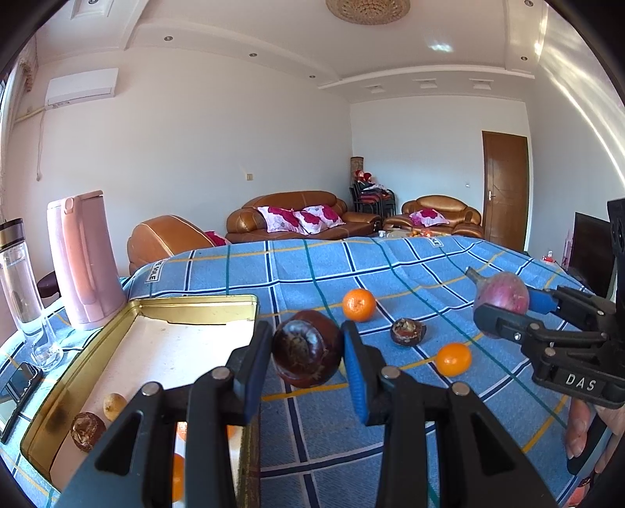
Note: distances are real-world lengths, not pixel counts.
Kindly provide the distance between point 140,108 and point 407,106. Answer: About 422.8 centimeters
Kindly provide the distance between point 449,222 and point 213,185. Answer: About 322.1 centimeters
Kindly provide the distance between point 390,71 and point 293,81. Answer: About 153.9 centimeters
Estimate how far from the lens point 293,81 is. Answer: About 292.2 centimeters
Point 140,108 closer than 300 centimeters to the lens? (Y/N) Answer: Y
